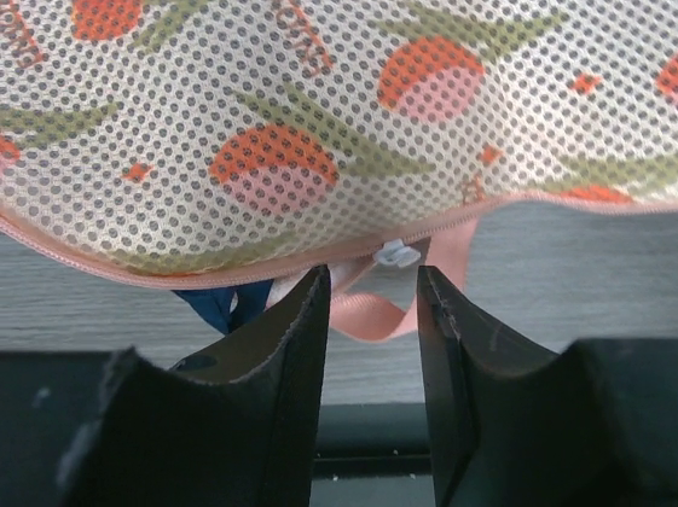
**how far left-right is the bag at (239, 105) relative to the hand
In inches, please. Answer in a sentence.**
In the left-right direction, the bag at (239, 105) is displaced from the claw by 1.6 in to the left.

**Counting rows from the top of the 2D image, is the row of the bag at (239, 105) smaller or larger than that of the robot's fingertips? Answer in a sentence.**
The row number is smaller for the bag at (239, 105).

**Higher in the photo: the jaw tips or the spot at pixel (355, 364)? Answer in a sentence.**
In the photo, the jaw tips appear higher than the spot at pixel (355, 364).

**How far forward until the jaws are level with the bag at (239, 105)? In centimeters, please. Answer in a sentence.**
Looking down the gripper's axis, the fingertips are behind the bag at (239, 105) by 3.6 cm.

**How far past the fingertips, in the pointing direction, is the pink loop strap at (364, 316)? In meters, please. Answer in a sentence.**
Along the tool axis, the pink loop strap at (364, 316) sits beyond the tool tip by 0.008 m.

